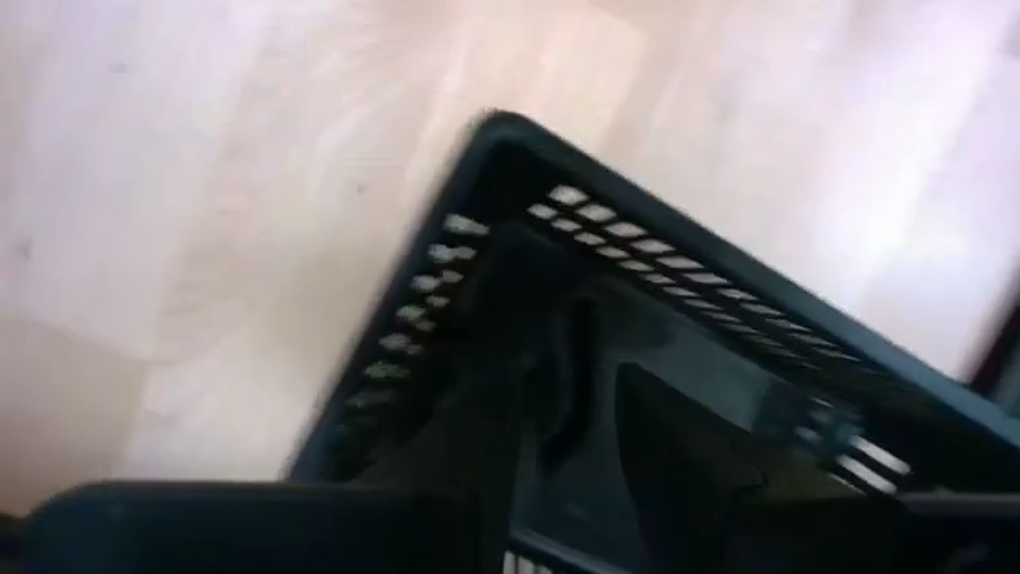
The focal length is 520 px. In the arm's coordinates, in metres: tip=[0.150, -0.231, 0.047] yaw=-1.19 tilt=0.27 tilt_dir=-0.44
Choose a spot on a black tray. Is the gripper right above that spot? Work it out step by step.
Black tray: at (670, 303)
Where the gripper would land: (527, 342)
Error right in the image: about 0.041 m
Error up in the image: about 0.009 m
Image right, in the arm's axes = (cos(yaw), sin(yaw)) = (cos(-1.19), sin(-1.19)) = (0.372, -0.928)
Image up, in the arm's axes = (-sin(yaw), cos(yaw)) = (0.928, 0.372)
Move = error right * image right + error up * image up = 0.041 * (0.372, -0.928) + 0.009 * (0.928, 0.372) = (0.024, -0.035) m
New position = tip + move = (0.150, -0.231) + (0.024, -0.035) = (0.174, -0.266) m
Length of the move = sqrt(0.024^2 + (-0.035)^2) = 0.042 m
Lined up (within 0.02 m)? 0.042 >= 0.02, so no
